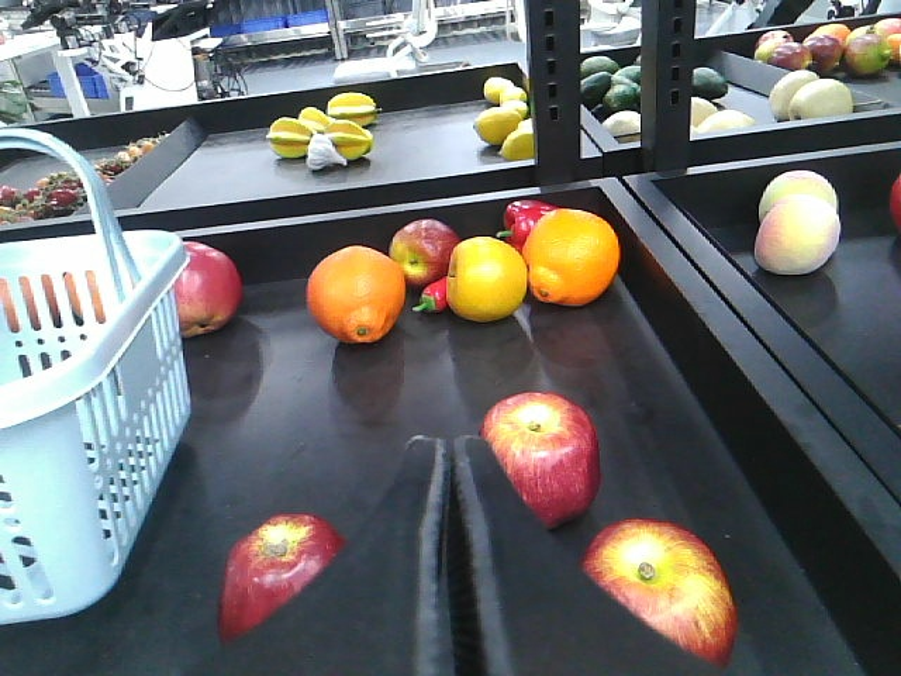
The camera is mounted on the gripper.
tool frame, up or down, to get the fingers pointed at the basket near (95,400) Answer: down
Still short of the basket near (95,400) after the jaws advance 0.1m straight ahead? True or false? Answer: True
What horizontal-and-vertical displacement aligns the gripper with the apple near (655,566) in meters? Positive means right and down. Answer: [+0.094, +0.149]
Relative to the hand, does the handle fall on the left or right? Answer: left
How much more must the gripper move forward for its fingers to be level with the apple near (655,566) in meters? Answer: 0.150
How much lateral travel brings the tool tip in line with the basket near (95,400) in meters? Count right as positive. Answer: -0.185
